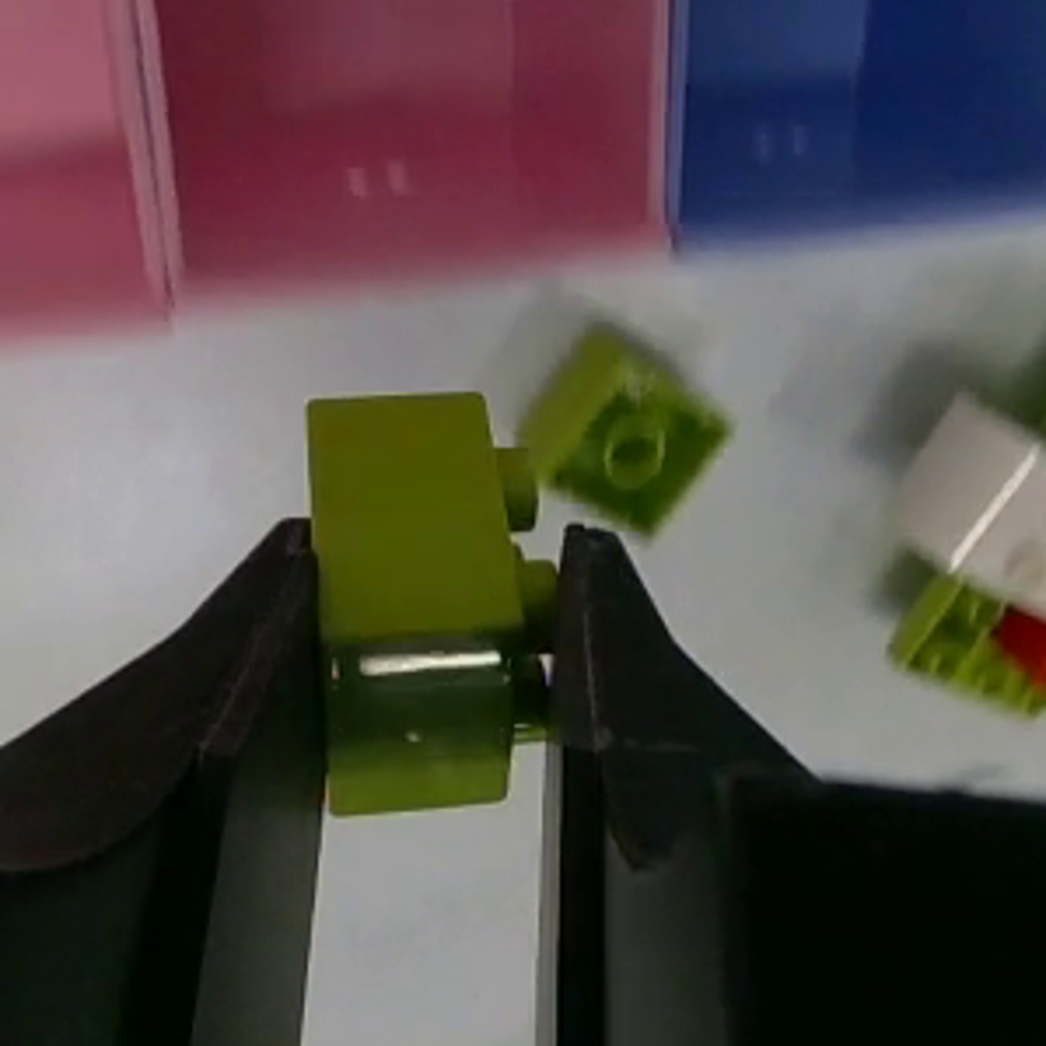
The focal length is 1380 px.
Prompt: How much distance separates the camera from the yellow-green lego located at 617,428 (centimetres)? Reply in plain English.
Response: The estimated depth of the yellow-green lego located at 617,428 from the camera is 28.2cm.

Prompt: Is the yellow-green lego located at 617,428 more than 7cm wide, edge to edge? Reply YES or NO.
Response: NO

